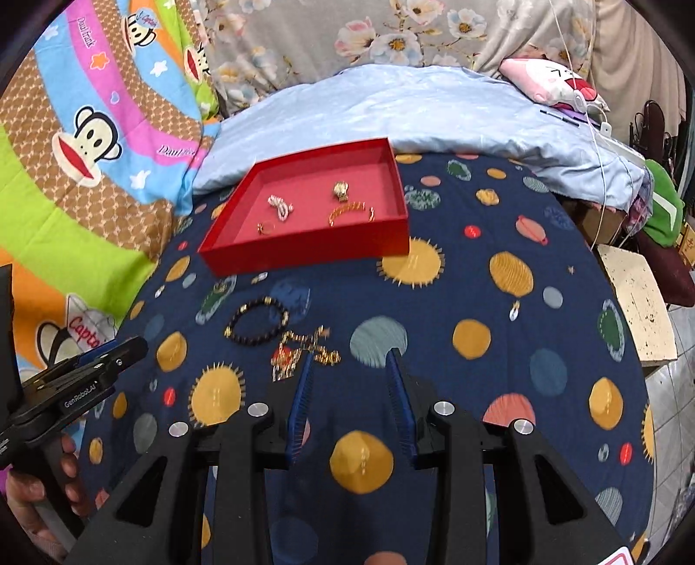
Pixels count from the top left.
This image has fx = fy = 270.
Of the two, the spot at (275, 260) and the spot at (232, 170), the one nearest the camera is the spot at (275, 260).
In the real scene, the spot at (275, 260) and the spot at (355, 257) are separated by 9.1cm, point to point.
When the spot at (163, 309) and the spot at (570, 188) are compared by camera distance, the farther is the spot at (570, 188).
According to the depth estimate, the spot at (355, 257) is 28.8cm from the camera.
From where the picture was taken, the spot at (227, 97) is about 90.1cm away.
